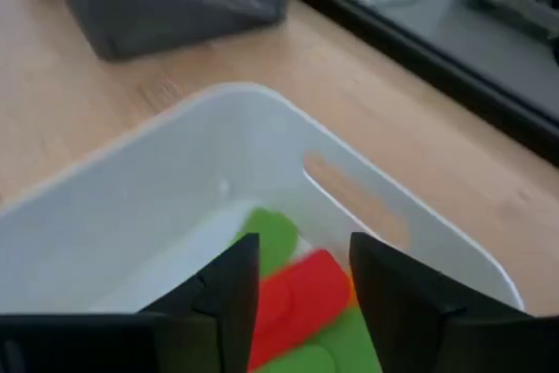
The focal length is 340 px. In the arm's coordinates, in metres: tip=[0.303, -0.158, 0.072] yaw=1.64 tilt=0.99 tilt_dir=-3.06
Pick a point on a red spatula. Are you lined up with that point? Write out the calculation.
Red spatula: pixel (296, 295)
Where the gripper would land if lowered straight down: (298, 292)
Offset right in the picture ≈ 0.000 m
Offset up in the picture ≈ -0.001 m
Picture right, in the arm's axes = (cos(yaw), sin(yaw)) = (cos(1.64), sin(1.64)) = (-0.069, 0.998)
Picture up, in the arm's axes = (-sin(yaw), cos(yaw)) = (-0.998, -0.069)
Move = offset right × picture right + offset up × picture up = 0.000 × (-0.069, 0.998) + (-0.001) × (-0.998, -0.069) = (0.001, 0.000) m
New position = tip + move = (0.303, -0.158) + (0.001, 0.000) = (0.304, -0.158) m
Length of the move = √(0.001² + 0.000²) = 0.001 m
Lined up (within 0.02 m)? 0.001 < 0.02, so yes
